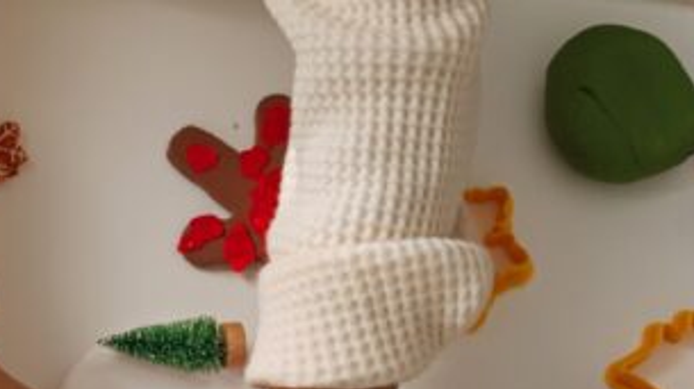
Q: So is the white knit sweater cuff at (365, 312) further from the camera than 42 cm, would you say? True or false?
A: true
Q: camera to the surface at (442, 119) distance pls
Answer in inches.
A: 30.4 in
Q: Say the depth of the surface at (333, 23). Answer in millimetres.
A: 777 mm
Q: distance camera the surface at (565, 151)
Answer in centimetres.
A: 85.9 cm
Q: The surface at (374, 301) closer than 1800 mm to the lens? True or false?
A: true
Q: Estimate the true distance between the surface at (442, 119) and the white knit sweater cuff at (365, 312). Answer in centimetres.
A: 7.5 cm
